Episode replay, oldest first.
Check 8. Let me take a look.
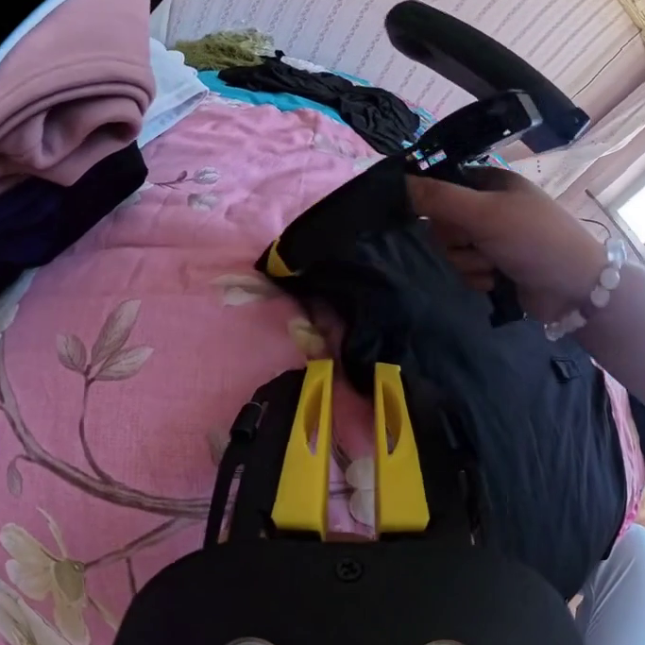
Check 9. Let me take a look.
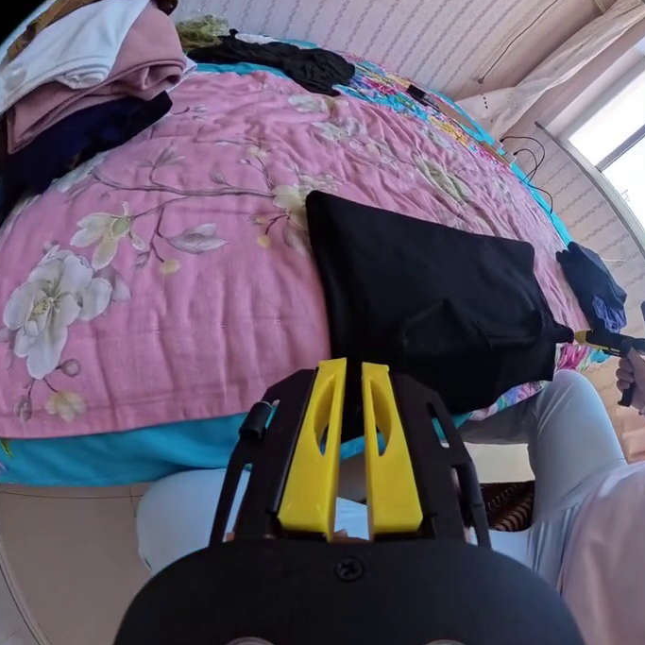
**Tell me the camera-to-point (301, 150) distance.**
36.7 centimetres

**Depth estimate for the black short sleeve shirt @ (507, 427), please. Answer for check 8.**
18.3 centimetres

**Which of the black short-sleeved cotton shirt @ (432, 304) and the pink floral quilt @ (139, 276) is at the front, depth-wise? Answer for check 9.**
the pink floral quilt

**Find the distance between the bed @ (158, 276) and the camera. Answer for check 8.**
15.9 centimetres

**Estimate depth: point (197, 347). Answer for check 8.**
14.0 centimetres

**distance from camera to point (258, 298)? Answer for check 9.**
23.2 centimetres

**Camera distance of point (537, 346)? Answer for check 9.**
35.0 centimetres

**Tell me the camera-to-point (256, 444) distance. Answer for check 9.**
7.9 centimetres

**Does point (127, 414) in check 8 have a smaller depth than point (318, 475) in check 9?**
nope

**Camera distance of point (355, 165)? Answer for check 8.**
33.4 centimetres

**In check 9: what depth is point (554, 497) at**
22.0 centimetres

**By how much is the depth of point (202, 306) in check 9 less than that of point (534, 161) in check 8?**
99.2 centimetres

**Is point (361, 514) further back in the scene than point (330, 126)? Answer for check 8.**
nope

